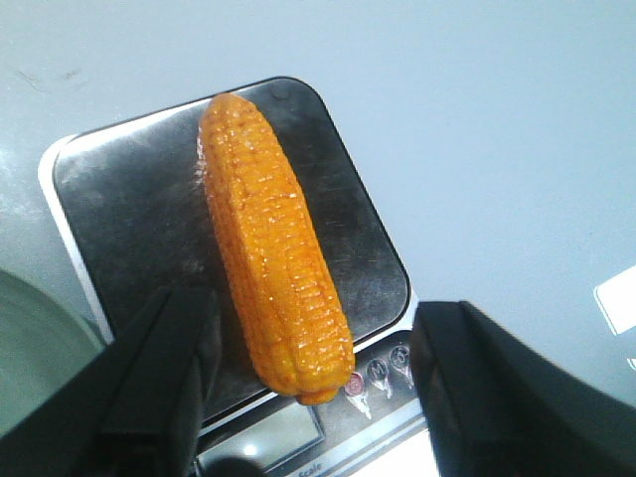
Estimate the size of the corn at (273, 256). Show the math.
Actual size: about 13.2 cm
Endpoints: (223, 94), (318, 402)
Apparent size = sqrt((318 - 223)^2 + (402 - 94)^2) = 322 px
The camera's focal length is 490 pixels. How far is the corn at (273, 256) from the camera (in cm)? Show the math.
Distance = focal length * actual size / apparent size = 490 * 13.2 / 322 = 20.1 cm
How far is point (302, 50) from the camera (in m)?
0.308
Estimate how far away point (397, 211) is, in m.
0.296
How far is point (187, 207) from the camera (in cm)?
22.5
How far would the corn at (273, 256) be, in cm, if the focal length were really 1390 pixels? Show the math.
Distance = focal length * actual size / apparent size = 1390 * 13.2 / 322 = 57.0 cm
